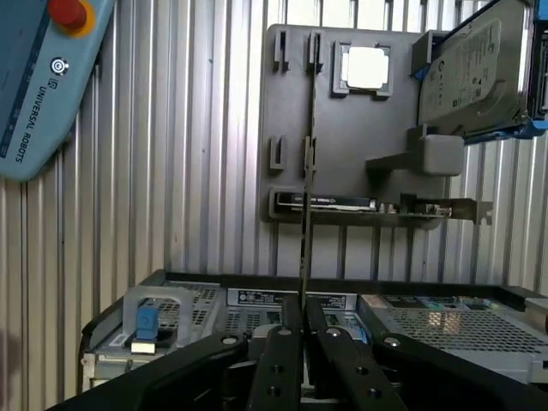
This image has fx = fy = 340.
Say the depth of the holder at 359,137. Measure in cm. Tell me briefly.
Its depth is about 37.5 cm.
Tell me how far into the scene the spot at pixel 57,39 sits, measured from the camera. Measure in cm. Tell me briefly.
32.3 cm.
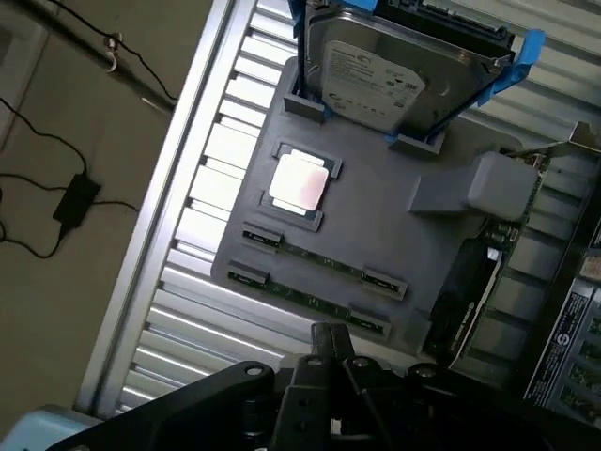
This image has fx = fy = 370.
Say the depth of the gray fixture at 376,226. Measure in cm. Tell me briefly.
Its depth is about 31.9 cm.
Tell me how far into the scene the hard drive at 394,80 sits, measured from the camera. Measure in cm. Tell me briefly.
21.3 cm.
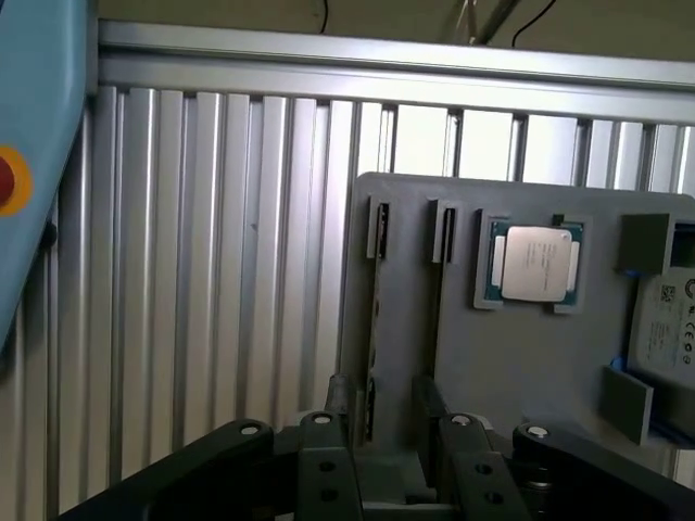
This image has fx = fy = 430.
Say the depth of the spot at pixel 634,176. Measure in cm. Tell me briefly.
Its depth is about 26.1 cm.
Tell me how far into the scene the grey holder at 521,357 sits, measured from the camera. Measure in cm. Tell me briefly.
26.1 cm.
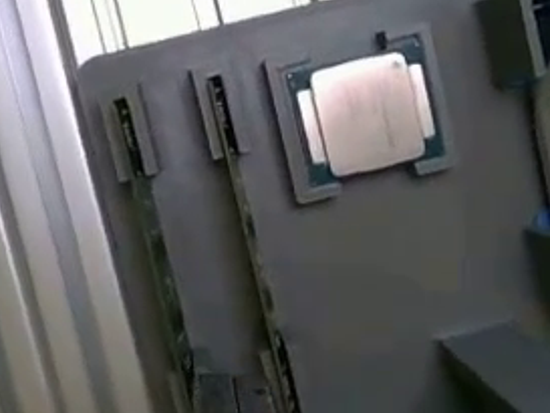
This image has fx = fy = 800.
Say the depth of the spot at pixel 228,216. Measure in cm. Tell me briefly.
Its depth is about 32.1 cm.
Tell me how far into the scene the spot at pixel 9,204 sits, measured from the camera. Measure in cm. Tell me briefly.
31.7 cm.
